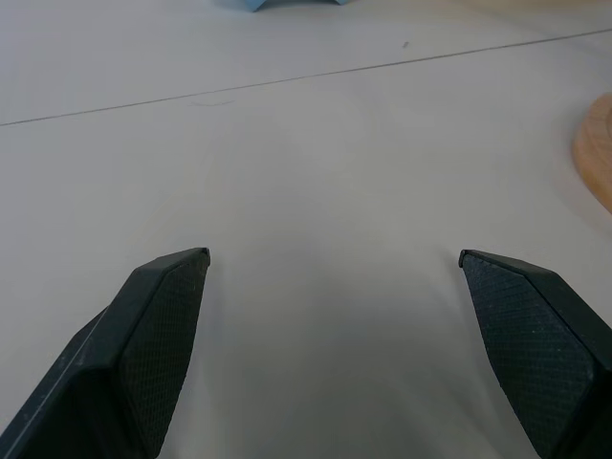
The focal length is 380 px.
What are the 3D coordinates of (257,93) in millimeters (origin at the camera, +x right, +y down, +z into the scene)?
(-26, -72, 198)

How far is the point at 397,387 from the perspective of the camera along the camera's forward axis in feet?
0.308

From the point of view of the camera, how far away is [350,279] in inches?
4.55

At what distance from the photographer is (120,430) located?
0.059 meters

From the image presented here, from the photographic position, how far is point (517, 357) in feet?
0.243

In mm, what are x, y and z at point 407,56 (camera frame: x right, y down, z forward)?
(61, -104, 224)

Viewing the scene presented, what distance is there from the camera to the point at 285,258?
4.78 inches

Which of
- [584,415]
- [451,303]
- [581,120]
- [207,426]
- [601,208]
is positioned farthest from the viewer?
[581,120]

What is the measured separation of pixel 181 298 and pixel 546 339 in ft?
0.232

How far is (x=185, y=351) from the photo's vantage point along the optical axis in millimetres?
80

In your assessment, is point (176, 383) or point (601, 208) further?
point (601, 208)

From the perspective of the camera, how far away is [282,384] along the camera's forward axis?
3.68 inches

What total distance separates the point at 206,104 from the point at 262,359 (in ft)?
0.463

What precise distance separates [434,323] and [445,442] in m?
0.030

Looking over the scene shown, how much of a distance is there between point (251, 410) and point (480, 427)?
0.054m

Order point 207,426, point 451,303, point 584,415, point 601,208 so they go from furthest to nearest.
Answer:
point 601,208 → point 451,303 → point 207,426 → point 584,415

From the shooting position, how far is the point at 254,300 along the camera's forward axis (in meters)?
0.110

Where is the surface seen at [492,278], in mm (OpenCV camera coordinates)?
(43, 11, 86)

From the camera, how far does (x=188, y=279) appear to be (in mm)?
85

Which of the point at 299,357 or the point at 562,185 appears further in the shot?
the point at 562,185

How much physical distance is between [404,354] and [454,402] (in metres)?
0.016

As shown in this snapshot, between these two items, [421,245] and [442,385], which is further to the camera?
[421,245]

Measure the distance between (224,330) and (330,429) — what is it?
3.7cm
